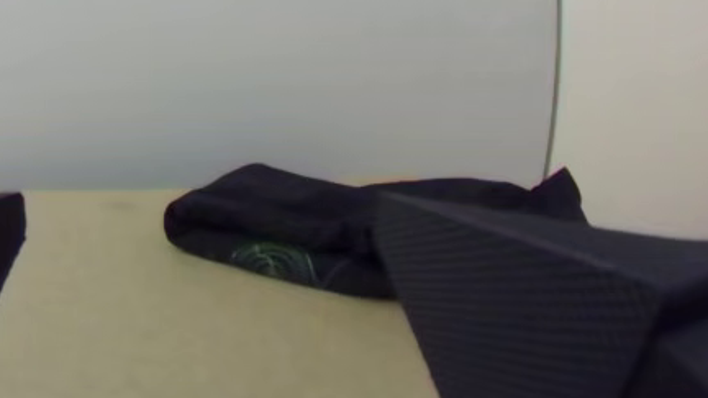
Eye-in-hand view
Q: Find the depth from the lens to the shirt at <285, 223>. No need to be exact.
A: 414 millimetres
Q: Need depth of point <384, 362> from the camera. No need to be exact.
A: 327 millimetres
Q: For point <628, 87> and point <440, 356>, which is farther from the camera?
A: point <628, 87>
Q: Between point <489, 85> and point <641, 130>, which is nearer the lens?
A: point <489, 85>
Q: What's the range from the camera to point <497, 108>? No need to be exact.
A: 744 millimetres
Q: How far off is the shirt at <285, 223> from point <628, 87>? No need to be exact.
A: 683 millimetres
